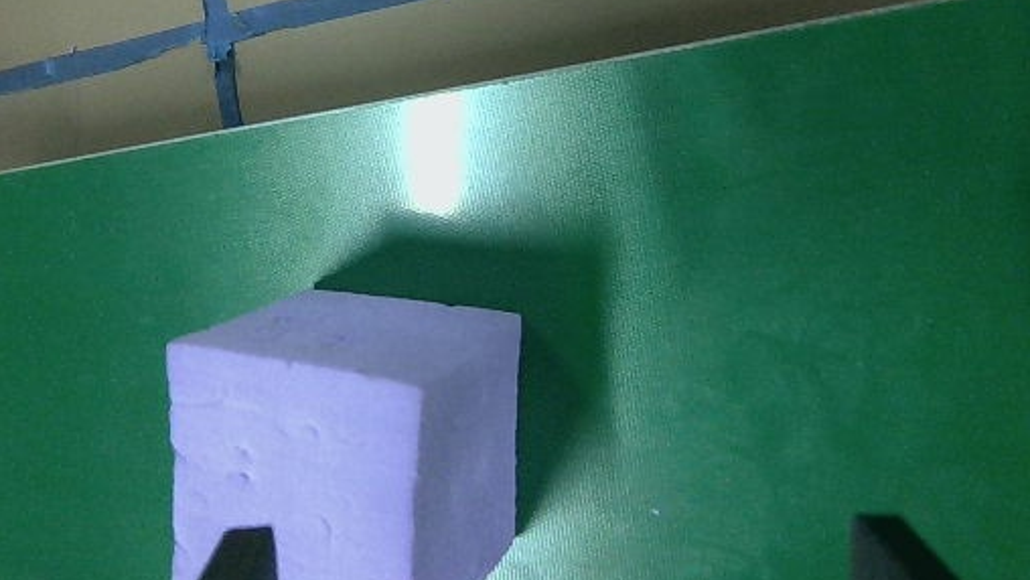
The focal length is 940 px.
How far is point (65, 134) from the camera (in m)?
0.36
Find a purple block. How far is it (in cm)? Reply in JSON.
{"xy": [345, 420], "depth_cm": 18.8}
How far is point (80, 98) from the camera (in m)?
0.35
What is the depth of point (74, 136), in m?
0.36
